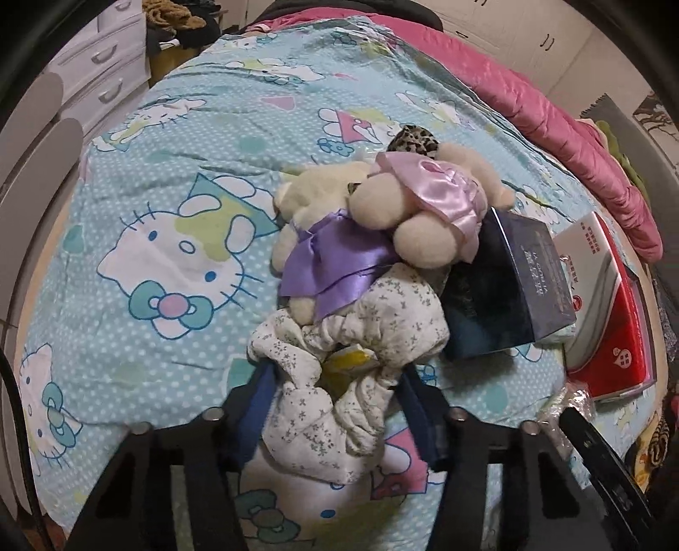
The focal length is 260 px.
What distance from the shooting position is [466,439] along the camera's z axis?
0.062 metres

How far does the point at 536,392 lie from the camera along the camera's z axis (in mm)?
156

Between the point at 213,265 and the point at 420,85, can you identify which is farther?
the point at 420,85

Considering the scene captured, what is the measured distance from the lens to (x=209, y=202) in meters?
0.142

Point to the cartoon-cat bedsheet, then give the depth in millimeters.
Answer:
(140, 237), 123 millimeters

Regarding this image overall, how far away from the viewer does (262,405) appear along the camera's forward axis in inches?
3.63

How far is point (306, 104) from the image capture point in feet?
0.651

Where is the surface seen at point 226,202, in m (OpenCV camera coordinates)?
(-0.069, -0.059, 0.145)

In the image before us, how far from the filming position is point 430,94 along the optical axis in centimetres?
27.9

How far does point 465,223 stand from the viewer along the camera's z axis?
9.6 centimetres

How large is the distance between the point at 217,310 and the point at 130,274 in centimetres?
6.1

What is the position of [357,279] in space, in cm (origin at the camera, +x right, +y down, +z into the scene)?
(0.8, -0.7, 10.7)

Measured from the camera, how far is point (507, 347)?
112 mm

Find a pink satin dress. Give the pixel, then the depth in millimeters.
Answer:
(429,199), 93 millimeters

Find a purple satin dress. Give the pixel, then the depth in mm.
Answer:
[331,259], 112 mm

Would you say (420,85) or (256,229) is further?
(420,85)

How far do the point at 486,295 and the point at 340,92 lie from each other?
0.837 feet

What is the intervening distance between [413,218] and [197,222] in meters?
0.121

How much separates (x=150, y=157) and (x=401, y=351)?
0.214 m

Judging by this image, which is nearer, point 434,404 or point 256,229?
point 434,404
